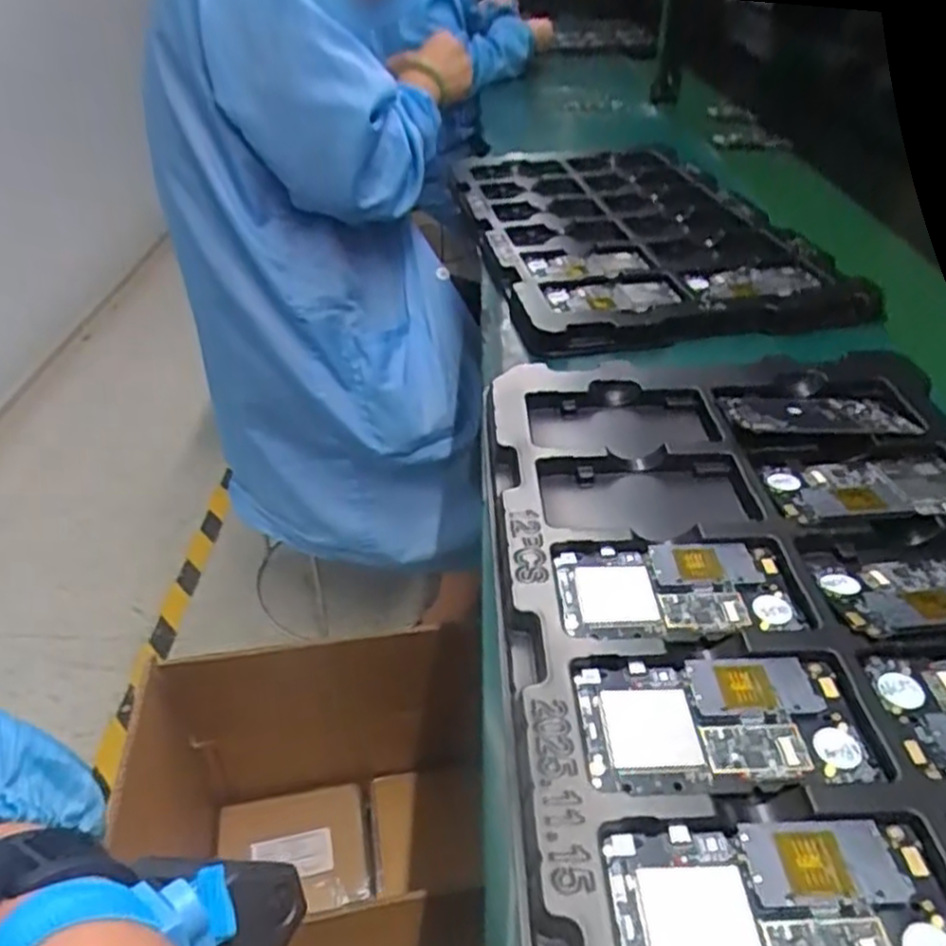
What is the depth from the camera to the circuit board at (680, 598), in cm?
41.8
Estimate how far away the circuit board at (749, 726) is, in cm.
35.2
